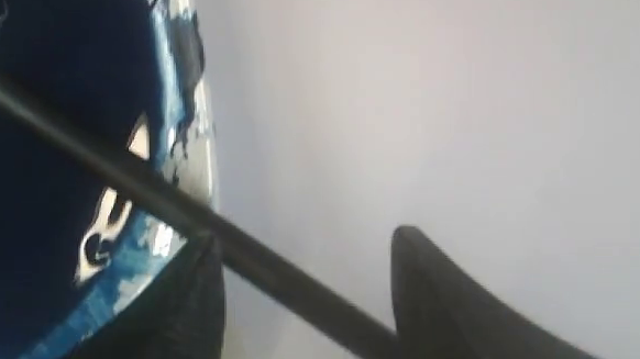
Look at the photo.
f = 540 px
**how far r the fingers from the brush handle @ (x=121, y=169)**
90 mm

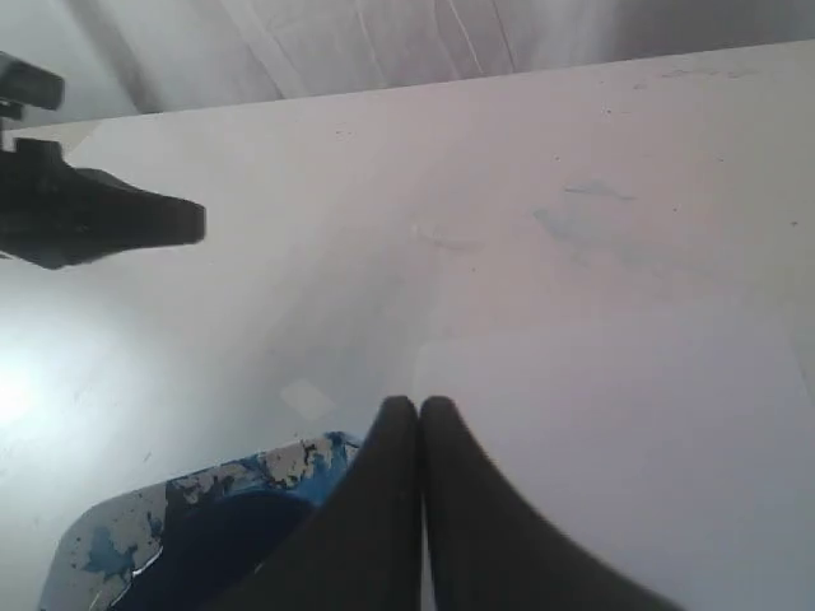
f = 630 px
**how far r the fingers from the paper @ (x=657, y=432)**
239 mm

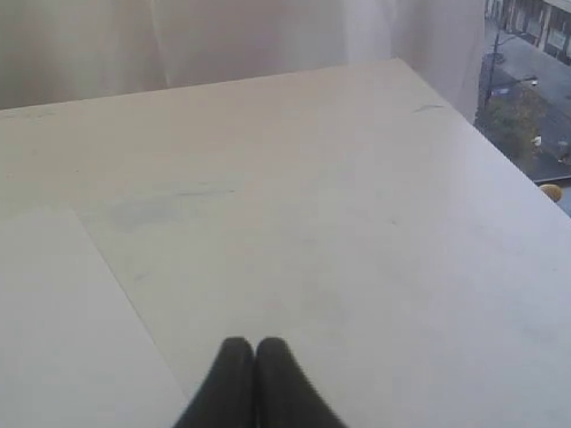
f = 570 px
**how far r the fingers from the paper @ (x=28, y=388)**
258 mm

